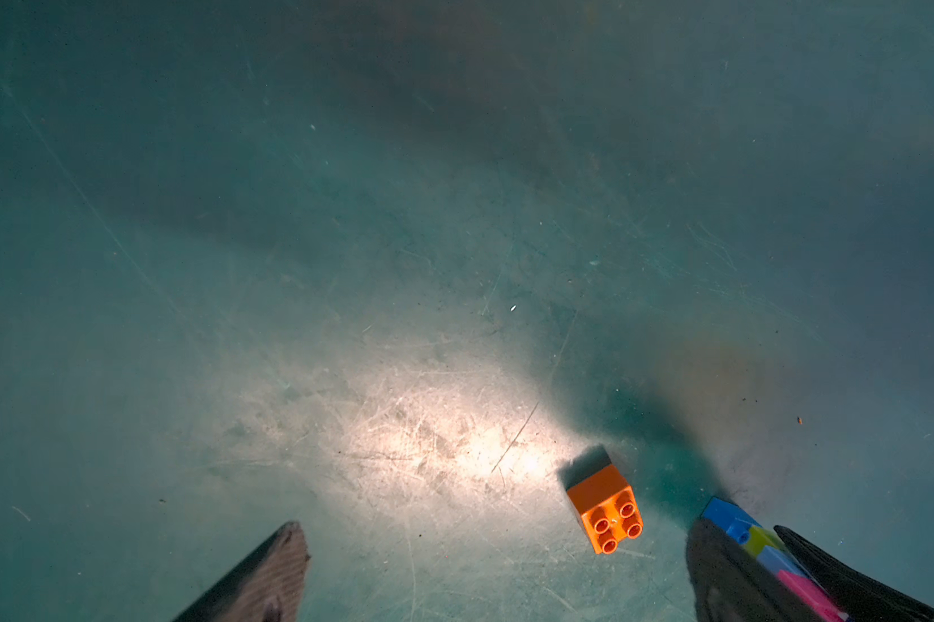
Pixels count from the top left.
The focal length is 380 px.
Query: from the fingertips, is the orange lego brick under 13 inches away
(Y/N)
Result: Y
